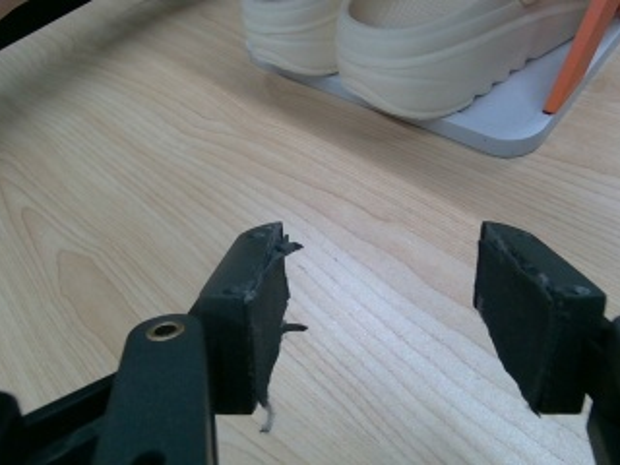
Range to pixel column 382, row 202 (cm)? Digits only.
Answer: 22.6
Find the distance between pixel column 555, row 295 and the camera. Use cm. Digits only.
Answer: 6.7
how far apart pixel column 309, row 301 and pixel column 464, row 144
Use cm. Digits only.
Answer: 12.8
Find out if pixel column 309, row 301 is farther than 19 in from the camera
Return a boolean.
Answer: false
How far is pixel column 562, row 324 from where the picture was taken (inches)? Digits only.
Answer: 2.7
